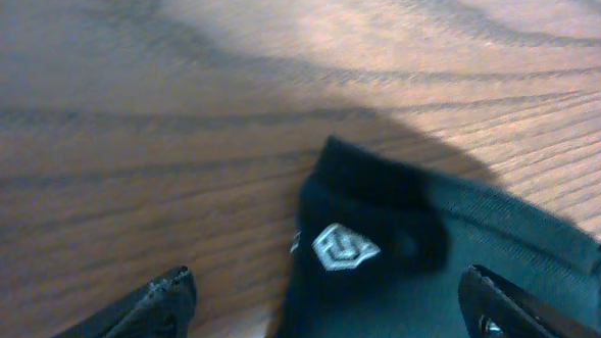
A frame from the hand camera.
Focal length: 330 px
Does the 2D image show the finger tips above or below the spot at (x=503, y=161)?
Below.

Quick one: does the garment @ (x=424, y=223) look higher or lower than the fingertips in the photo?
Higher.

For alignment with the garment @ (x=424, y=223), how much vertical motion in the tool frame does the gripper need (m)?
0.001 m up.

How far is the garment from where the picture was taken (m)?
0.120 m.

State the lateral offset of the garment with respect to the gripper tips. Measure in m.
0.036 m right.

